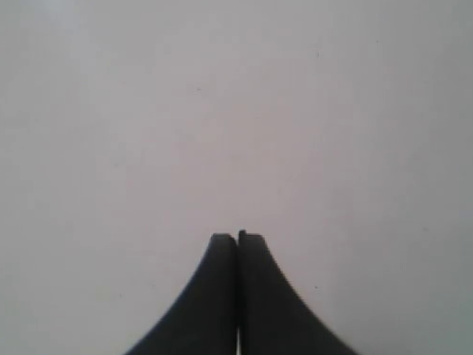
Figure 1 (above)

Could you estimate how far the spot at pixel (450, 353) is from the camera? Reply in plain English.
It's 8.0 inches away.
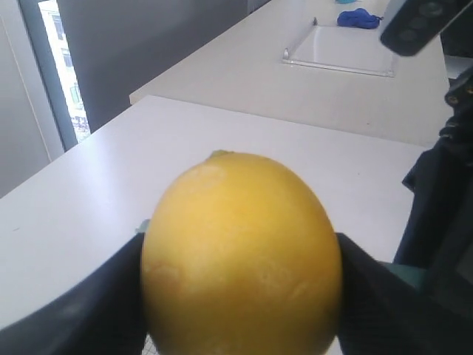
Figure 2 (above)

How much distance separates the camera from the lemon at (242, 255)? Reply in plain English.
It's roughly 3.2 inches from the lens.
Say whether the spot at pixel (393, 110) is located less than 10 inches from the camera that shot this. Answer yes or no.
No
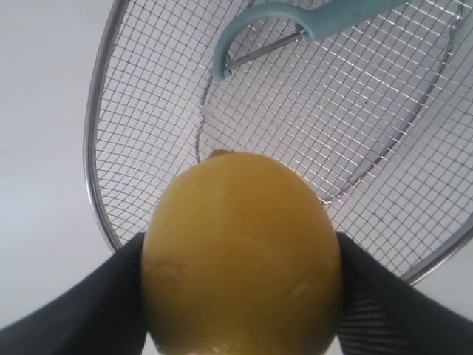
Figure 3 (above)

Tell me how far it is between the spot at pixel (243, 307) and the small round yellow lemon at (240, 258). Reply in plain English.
Looks like 0.4 inches.
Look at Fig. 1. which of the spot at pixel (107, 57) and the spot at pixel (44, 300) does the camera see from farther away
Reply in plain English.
The spot at pixel (107, 57) is deeper.
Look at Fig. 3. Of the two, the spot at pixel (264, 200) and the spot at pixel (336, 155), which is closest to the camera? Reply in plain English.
Closer: the spot at pixel (264, 200)
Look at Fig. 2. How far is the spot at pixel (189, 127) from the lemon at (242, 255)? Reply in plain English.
Roughly 26.6 inches.
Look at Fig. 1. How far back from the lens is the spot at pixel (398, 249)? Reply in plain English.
Around 9.1 inches.
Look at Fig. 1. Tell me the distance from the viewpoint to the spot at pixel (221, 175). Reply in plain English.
The camera is 10.7 inches from the spot at pixel (221, 175).
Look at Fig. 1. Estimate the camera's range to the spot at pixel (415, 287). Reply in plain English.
Close to 8.7 inches.
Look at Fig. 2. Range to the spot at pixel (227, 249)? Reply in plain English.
The spot at pixel (227, 249) sits about 3.2 inches away.
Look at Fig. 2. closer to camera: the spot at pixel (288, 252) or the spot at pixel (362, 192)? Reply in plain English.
Looks like the spot at pixel (288, 252).
